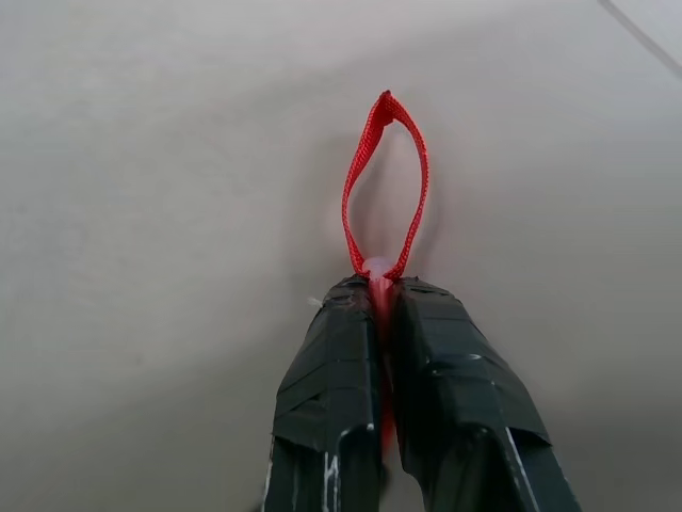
The distance between the lens and the spot at pixel <419, 373> is six centimetres.
In this image, the depth of the spot at pixel <141, 185> is roughly twelve centimetres.
The distance from the camera to the spot at pixel <286, 70> is fourteen centimetres.
The Euclidean distance from the spot at pixel <141, 185> to the spot at pixel <286, 70> measures six centimetres.
The spot at pixel <419, 373> lies at a distance from the spot at pixel <290, 176> of about seven centimetres.
